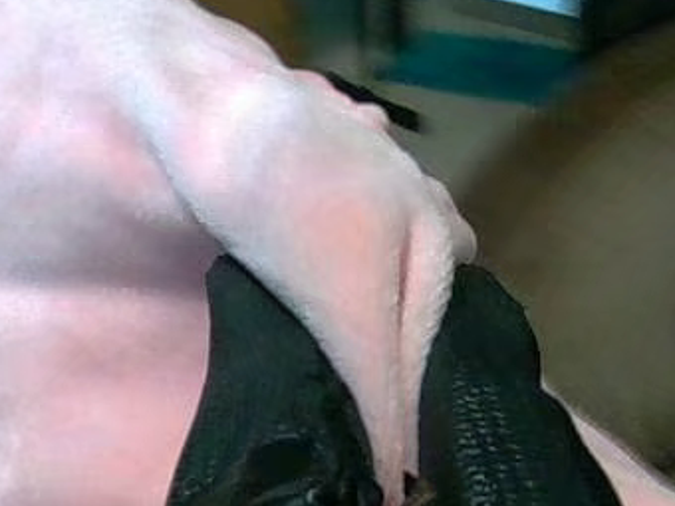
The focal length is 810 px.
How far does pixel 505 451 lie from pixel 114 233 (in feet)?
0.204

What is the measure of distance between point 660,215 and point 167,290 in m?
0.526

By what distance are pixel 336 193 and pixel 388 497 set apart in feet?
0.092

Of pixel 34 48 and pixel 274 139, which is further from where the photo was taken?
pixel 34 48

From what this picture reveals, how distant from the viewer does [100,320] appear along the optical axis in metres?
0.110

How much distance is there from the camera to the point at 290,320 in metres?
0.072

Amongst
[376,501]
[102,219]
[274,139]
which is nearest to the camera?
[376,501]

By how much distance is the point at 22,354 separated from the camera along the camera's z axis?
0.365 ft

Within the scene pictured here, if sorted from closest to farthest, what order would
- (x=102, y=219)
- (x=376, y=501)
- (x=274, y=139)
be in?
(x=376, y=501) → (x=274, y=139) → (x=102, y=219)

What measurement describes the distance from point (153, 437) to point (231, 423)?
0.047m

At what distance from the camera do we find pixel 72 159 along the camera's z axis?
0.346 feet

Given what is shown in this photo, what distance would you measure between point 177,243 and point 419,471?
48mm

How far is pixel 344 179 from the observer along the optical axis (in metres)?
0.080

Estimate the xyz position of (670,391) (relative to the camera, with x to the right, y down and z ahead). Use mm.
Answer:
(246, 103, 619)

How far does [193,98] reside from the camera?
3.89 inches

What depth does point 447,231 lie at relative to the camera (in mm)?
83

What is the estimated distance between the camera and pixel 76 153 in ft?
0.347

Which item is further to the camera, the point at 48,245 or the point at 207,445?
the point at 48,245

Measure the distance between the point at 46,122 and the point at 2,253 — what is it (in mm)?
20

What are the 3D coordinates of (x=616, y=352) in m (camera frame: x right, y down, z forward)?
(0.198, 0.070, 0.592)

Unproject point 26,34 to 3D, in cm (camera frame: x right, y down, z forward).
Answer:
(-4.7, -3.3, 11.9)

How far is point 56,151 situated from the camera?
107mm

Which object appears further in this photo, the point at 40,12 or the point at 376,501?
the point at 40,12
